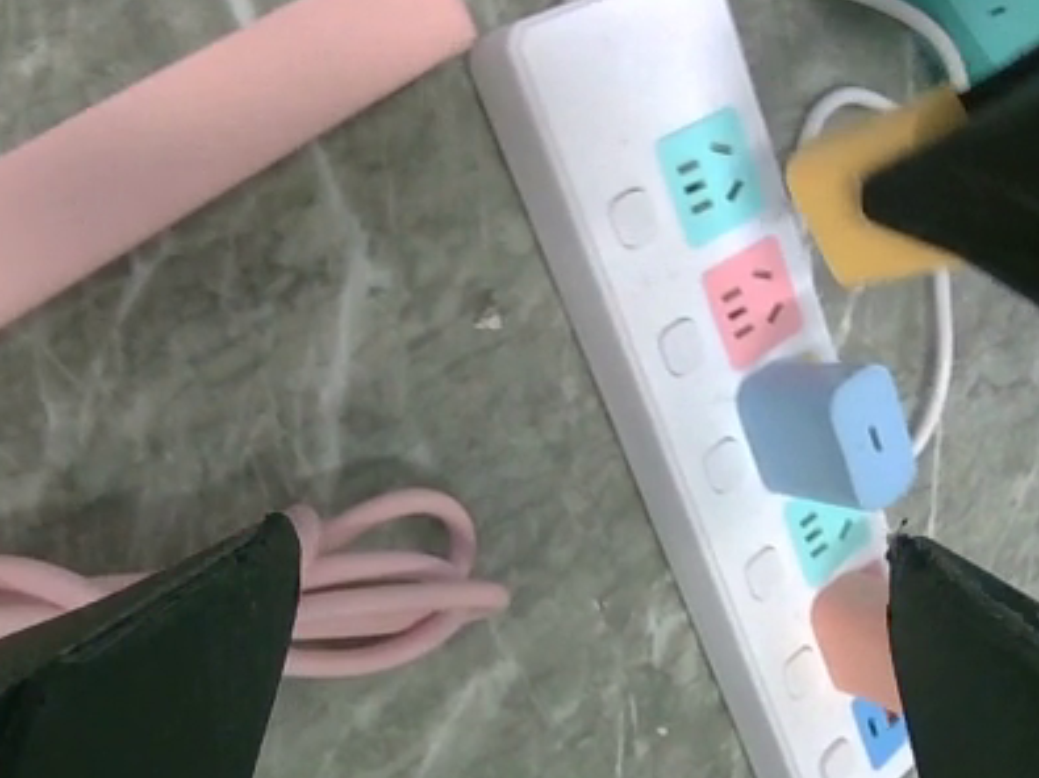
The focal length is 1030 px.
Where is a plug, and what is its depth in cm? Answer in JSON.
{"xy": [824, 424], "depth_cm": 29.8}
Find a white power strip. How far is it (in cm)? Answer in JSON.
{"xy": [619, 101], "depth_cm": 29.2}
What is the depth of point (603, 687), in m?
0.346
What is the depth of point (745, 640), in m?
0.341
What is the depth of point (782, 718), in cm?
35.3
